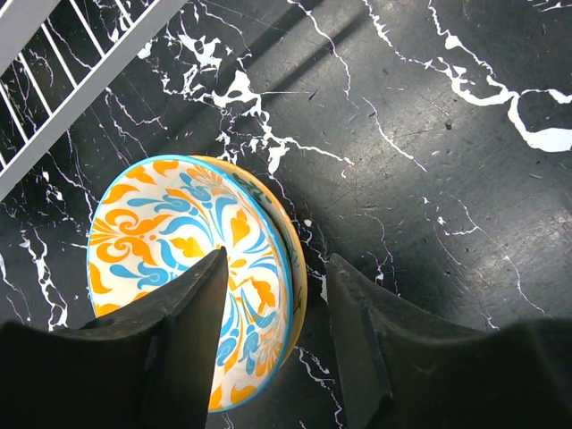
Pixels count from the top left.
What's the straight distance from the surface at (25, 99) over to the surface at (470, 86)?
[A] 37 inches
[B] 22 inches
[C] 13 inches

[C]

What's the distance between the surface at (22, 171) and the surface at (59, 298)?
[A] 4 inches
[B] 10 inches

[A]

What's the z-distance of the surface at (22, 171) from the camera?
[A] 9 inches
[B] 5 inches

[A]

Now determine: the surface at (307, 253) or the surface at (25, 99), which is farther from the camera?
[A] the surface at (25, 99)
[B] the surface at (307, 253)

[A]

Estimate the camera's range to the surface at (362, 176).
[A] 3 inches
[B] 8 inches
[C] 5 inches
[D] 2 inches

[B]

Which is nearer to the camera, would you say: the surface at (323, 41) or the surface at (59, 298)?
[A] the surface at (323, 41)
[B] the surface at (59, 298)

[A]

